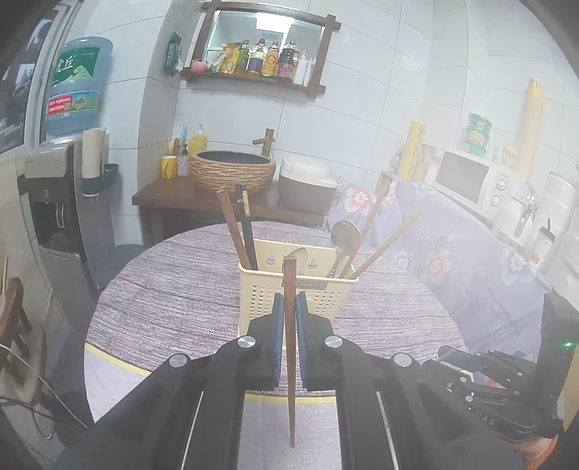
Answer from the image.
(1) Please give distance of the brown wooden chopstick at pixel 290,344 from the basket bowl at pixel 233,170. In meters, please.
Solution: ~0.749 m
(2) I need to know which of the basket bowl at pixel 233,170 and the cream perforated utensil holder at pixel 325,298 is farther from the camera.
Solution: It would be the basket bowl.
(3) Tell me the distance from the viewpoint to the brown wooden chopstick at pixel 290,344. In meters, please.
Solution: It's roughly 0.119 m from the lens.
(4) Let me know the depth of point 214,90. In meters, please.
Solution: Its depth is about 0.926 m.
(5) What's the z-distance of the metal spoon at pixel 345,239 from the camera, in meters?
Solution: About 0.284 m from the camera.
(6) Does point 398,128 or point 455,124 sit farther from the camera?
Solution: The farther one is point 398,128.
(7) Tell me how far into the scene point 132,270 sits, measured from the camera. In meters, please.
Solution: 0.376 m, roughly.
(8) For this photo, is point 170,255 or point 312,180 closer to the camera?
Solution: It looks like point 170,255 is nearer.
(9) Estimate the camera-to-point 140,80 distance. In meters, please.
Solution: Approximately 0.528 m.
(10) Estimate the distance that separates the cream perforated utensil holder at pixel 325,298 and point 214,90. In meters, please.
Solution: Just about 1.184 m.
